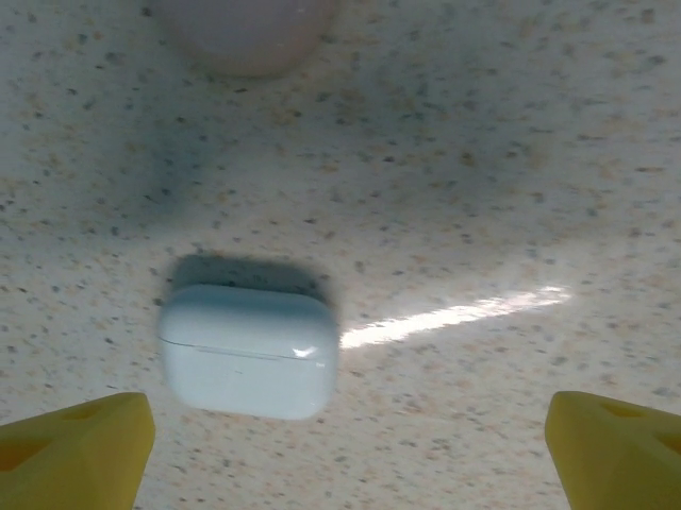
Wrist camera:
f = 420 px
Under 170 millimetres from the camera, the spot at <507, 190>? yep
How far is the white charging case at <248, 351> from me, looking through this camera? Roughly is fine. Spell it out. one hundred twenty-seven millimetres
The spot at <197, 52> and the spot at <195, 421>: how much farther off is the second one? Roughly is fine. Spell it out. fifty-seven millimetres
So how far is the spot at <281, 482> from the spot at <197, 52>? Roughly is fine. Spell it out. one hundred sixty millimetres
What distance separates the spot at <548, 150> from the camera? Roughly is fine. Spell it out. one hundred twenty-one millimetres
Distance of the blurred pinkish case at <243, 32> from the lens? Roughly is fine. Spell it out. one hundred three millimetres
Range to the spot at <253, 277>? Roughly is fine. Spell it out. one hundred forty-two millimetres
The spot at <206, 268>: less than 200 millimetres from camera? yep
